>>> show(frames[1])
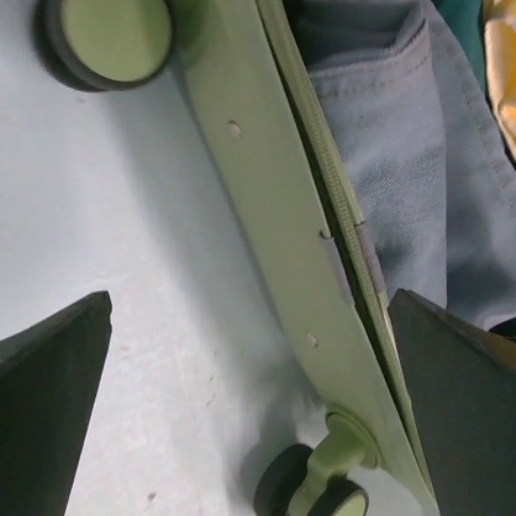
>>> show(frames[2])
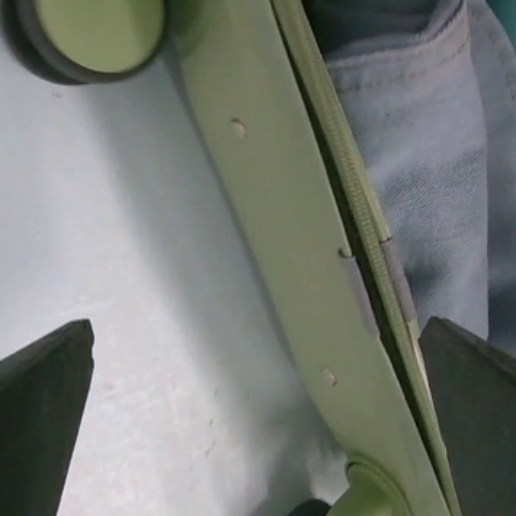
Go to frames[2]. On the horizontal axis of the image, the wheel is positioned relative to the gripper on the left.
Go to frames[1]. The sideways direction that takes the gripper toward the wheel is left.
